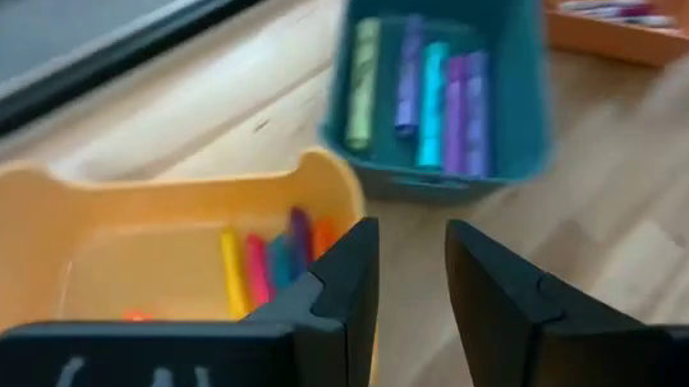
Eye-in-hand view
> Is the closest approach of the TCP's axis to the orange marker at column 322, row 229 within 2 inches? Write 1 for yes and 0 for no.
0
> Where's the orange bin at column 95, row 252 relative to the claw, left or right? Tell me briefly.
left
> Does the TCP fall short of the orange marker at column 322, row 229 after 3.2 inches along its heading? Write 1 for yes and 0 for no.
1
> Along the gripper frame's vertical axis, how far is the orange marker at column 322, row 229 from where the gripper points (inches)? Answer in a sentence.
Move the gripper 3.2 inches down.
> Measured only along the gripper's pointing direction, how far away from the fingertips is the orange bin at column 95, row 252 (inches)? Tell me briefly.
About 5.4 inches, forward only.
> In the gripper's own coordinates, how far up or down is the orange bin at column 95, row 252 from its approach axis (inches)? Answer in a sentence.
Go 3.5 inches down.
